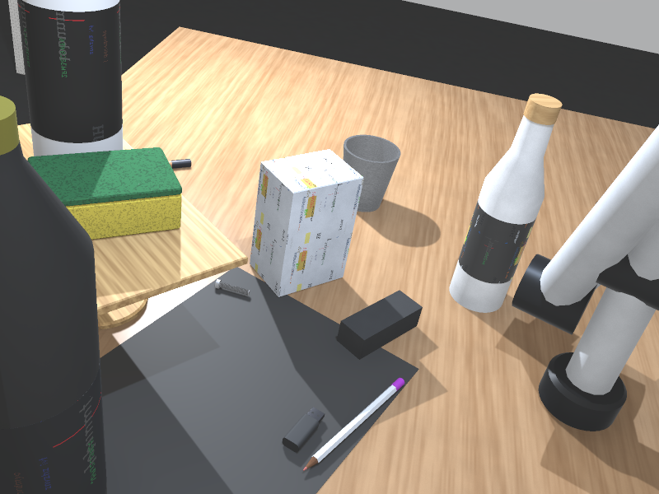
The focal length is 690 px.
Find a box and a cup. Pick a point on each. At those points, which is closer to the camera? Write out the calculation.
Box: pixel (304, 220), depth: about 66.2 cm
Cup: pixel (370, 169), depth: about 81.9 cm
Compare the depths: 66.2 < 81.9
Answer: box
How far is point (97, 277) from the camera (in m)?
0.51
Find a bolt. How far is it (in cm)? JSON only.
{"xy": [231, 287], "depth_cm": 69.7}
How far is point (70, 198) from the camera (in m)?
0.51
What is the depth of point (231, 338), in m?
0.65
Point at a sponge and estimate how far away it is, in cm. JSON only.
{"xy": [115, 190], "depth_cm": 53.0}
